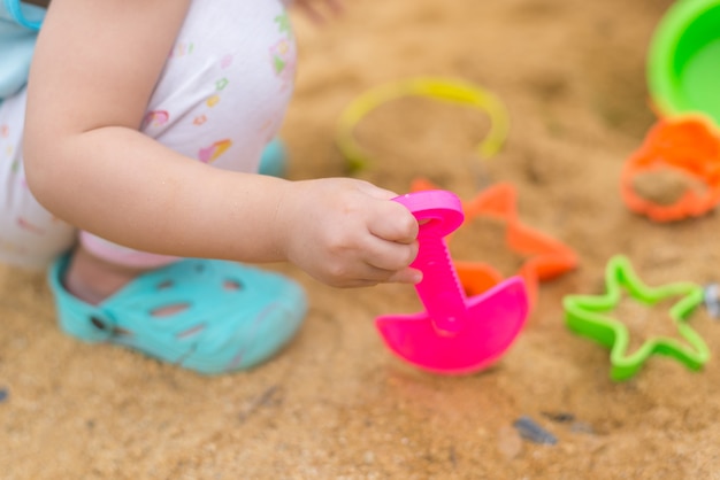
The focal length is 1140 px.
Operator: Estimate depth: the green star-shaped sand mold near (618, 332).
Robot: Somewhere near 60.5 centimeters.
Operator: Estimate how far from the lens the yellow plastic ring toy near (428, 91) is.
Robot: 83.2 centimeters or so.
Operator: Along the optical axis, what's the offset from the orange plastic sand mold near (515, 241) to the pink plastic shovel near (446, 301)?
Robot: -14.7 centimeters, approximately.
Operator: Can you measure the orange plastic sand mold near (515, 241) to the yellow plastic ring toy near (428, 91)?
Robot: Roughly 18.3 centimeters in a straight line.
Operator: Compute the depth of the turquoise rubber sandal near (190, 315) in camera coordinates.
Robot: 62.3 centimeters from the camera.
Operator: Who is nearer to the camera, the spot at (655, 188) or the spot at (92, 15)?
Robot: Closer: the spot at (92, 15)
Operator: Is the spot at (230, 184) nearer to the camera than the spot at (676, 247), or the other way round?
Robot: It looks like the spot at (230, 184) is nearer.
